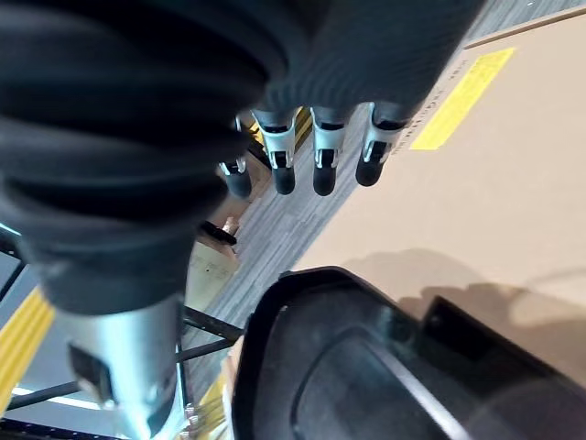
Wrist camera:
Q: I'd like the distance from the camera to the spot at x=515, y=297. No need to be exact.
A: ~0.12 m
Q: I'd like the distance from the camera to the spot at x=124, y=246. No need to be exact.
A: ~0.06 m
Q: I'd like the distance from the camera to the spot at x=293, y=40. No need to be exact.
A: ~0.06 m
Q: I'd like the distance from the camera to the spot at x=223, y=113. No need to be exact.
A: ~0.06 m
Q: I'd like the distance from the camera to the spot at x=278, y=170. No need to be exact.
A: ~0.19 m
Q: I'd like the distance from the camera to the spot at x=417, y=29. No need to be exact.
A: ~0.06 m
